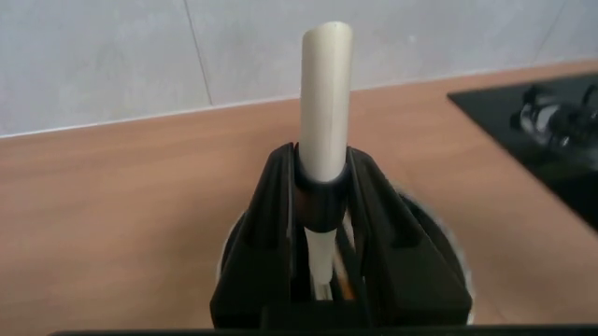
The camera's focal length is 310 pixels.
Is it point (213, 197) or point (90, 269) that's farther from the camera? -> Point (213, 197)
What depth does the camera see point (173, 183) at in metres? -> 0.500 m
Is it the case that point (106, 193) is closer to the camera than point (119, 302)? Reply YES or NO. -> NO
